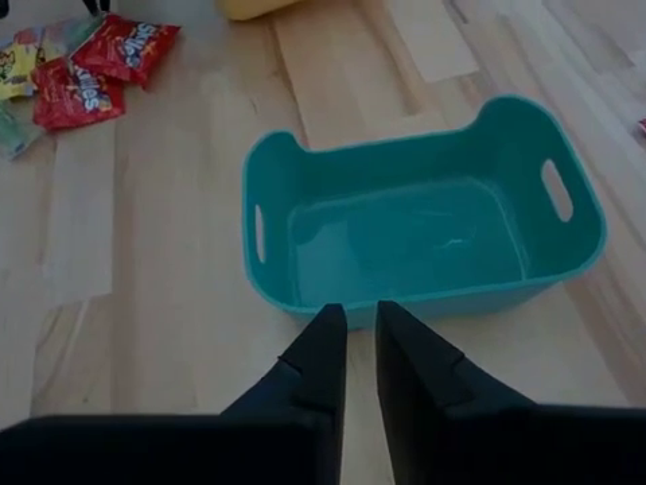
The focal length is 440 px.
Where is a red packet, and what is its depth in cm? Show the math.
Location: (129, 46)
Edges: (91, 35), (163, 58)
Span in the image = sqrt((163 - 91)^2 + (58 - 35)^2) = 76 px
True span: about 6.0 cm
Distance = focal length * true span / span in the image = 440 * 6.0 / 76 = 34.7 cm
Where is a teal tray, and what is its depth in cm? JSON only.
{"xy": [416, 221], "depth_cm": 25.7}
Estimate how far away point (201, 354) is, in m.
0.239
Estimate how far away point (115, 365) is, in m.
0.242
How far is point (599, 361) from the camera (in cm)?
21.2
